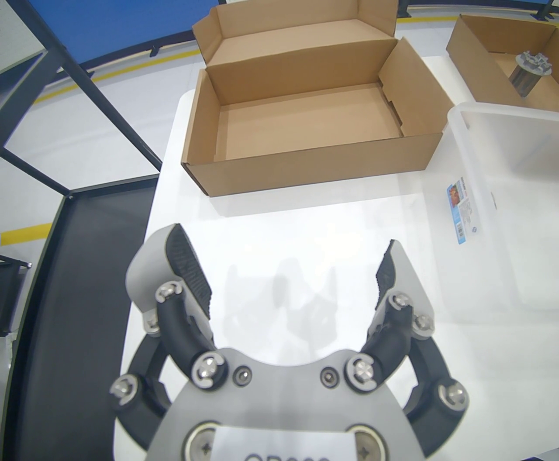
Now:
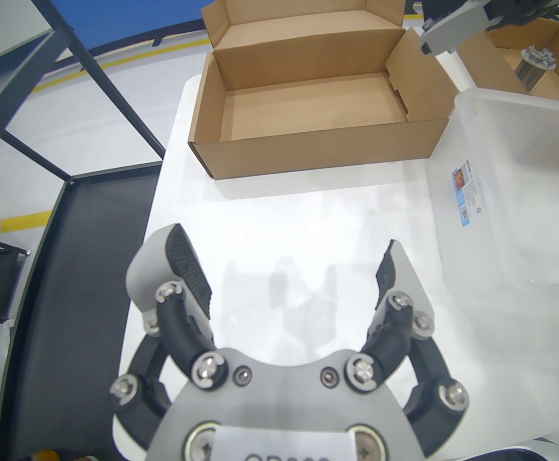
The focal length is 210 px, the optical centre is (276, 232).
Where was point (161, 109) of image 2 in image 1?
[159, 119]
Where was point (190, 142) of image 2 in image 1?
[183, 163]
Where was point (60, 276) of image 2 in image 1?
[59, 292]
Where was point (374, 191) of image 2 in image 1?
[369, 206]
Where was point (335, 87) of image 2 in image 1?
[329, 100]
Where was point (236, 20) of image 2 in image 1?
[229, 33]
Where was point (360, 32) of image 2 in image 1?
[352, 44]
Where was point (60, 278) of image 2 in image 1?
[59, 293]
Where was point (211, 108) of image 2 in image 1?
[205, 125]
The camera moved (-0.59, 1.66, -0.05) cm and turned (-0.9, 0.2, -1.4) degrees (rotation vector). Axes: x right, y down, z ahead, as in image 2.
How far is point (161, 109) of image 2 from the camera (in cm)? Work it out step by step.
Same point in image 1: (159, 119)
Lens distortion: small
Without the rotation = (159, 119) rotated by (0.9, -0.2, 1.4) degrees = (160, 112)
Parallax in y = 112 - 109 = 3 px, too small to triangulate
Depth ≈ 109.3 cm
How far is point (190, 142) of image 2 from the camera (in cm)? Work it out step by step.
Same point in image 1: (183, 163)
Lens distortion: small
Without the rotation = (183, 163) rotated by (0.9, -0.2, 1.4) degrees = (183, 157)
Parallax in y = 157 - 142 = 15 px
Pixels from centre = 157 - 232 = -75 px
Depth = (focal length × move down - pixels from centre × move ahead) / parallax = (210 × 1.66 - (-75) × (-0.05)) / 15 = (348.6 - 3.75) / 15 = 344.85 / 15 = 23.0 cm
